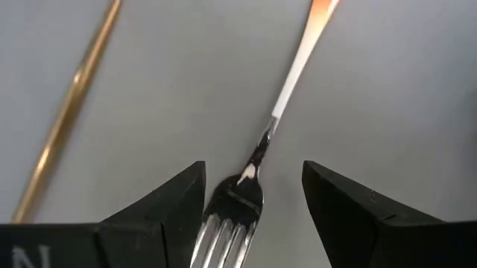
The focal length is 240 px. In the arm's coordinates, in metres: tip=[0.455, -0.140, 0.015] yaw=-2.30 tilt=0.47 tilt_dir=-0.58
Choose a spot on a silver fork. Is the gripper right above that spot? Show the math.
Silver fork: pixel (232, 212)
Where the gripper would land: (260, 170)
Gap right in the picture ≈ -0.015 m
Gap up in the picture ≈ -0.021 m
Picture right, in the arm's axes = (cos(yaw), sin(yaw)) = (cos(-2.30), sin(-2.30)) = (-0.666, -0.746)
Picture up, in the arm's axes = (-sin(yaw), cos(yaw)) = (0.746, -0.666)
Move = gap right × picture right + gap up × picture up = -0.015 × (-0.666, -0.746) + (-0.021) × (0.746, -0.666) = (-0.006, 0.025) m
Target = tip + move = (0.455, -0.140) + (-0.006, 0.025) = (0.449, -0.115) m
Distance to move = √((-0.006)² + 0.025²) = 0.026 m
Lined up (within 0.02 m)? 0.026 ≥ 0.02, so no
